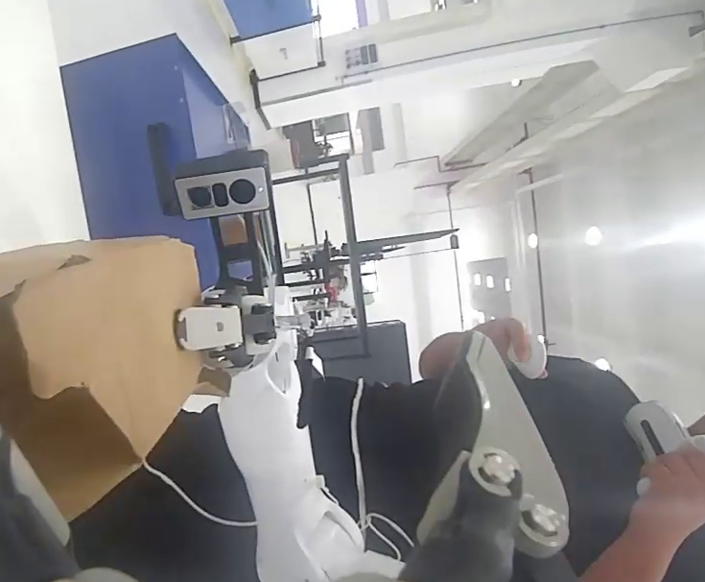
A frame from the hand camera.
In this image, the depth of the carton at (101, 327) is roughly 0.14 meters.
The point at (480, 443) appears at a camera distance of 0.10 meters.
Between the point at (553, 230) and the point at (70, 230), the greater distance from the camera belongs to the point at (553, 230).
The distance between the lens and the point at (422, 74) is 5.79 meters.
Looking through the camera, the point at (586, 262) is about 6.64 meters away.
From the lens, the point at (382, 190) is about 7.43 meters away.
Taking depth into account, the carton at (101, 327) and the point at (70, 230) are 0.51 meters apart.
In this image, the depth of the point at (690, 12) is roughly 5.40 meters.
